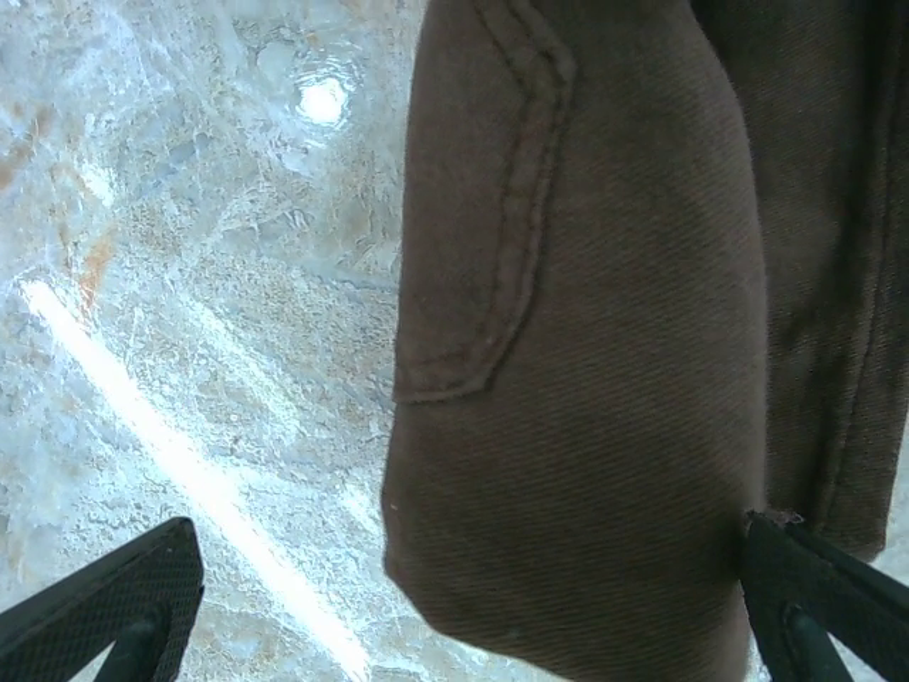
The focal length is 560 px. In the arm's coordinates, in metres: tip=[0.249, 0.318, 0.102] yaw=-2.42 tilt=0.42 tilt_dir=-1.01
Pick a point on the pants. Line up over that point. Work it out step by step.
Pants: at (597, 355)
Going straight down, the gripper lands at: (467, 528)
Offset right in the image ≈ 0.022 m
Offset up in the image ≈ 0.033 m
Image right, in the arm's axes = (cos(yaw), sin(yaw)) = (cos(-2.42), sin(-2.42)) = (-0.751, -0.661)
Image up, in the arm's axes = (-sin(yaw), cos(yaw)) = (0.661, -0.751)
Move = offset right × image right + offset up × image up = 0.022 × (-0.751, -0.661) + 0.033 × (0.661, -0.751) = (0.005, -0.039) m
Goal = tip + move = (0.249, 0.318) + (0.005, -0.039) = (0.254, 0.279) m
Length of the move = √(0.005² + (-0.039)²) = 0.039 m
Lined up before the move (within 0.02 m)? 0.039 ≥ 0.02, so no
